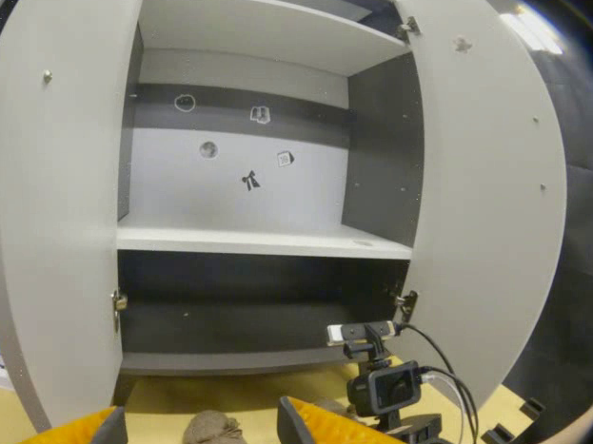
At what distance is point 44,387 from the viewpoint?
104 mm

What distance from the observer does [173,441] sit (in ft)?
1.05

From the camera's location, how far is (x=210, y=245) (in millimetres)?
351

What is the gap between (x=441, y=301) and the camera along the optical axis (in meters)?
0.44

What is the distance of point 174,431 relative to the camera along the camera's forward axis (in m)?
0.34

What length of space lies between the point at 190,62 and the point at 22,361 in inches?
26.40

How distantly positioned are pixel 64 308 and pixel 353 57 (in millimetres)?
739

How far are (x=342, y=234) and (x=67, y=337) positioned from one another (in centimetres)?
48.9

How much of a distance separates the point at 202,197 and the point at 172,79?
0.30 meters

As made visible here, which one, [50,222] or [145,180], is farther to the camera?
[145,180]

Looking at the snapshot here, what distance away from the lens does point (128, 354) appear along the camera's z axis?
364mm

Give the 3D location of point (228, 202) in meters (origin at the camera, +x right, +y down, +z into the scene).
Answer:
(-0.137, -0.045, 0.614)

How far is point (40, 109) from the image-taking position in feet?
0.34

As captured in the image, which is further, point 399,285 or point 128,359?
point 399,285

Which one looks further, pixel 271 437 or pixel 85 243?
pixel 271 437

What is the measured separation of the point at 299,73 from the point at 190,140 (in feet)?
1.08

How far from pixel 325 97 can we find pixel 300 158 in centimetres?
19.5

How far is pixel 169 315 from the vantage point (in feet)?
1.65

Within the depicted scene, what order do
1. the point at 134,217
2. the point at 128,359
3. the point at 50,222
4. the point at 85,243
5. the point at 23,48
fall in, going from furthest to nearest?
the point at 134,217
the point at 128,359
the point at 85,243
the point at 50,222
the point at 23,48

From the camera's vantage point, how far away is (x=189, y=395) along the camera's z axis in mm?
434

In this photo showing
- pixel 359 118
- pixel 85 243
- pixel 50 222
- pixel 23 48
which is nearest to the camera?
pixel 23 48

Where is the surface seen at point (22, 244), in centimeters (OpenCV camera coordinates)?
(-12.6, 0.9, 9.9)

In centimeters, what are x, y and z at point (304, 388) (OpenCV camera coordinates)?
(4.1, 36.4, 52.3)
